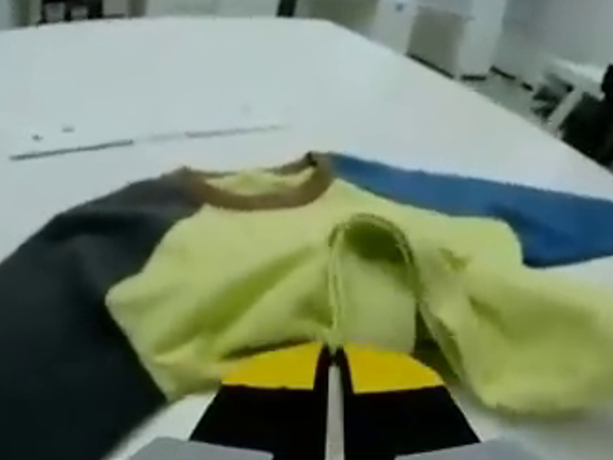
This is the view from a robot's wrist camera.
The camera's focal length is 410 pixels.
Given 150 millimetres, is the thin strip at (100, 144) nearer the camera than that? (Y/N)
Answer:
N
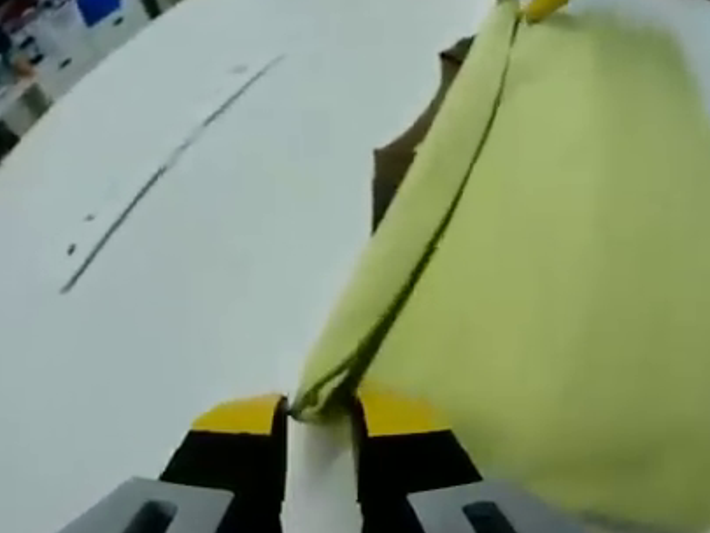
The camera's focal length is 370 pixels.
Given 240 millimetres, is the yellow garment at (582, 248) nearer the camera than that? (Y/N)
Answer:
Y
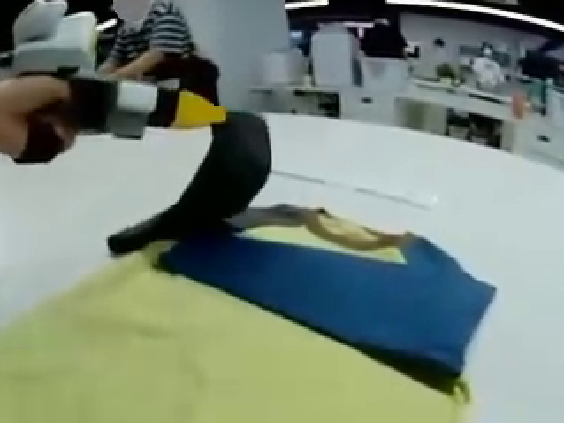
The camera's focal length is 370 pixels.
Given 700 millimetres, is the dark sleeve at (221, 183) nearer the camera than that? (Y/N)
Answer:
Y
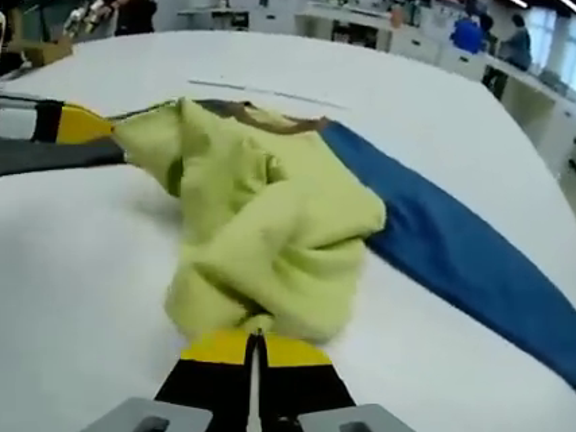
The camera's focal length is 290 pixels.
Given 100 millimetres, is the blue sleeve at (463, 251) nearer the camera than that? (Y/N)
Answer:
N
